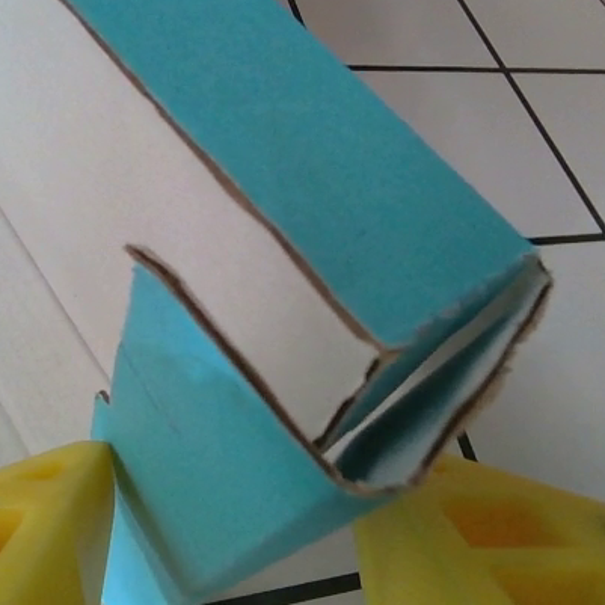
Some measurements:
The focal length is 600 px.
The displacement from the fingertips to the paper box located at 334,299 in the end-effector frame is 0.8 cm to the right, 4.7 cm up and 2.6 cm back.
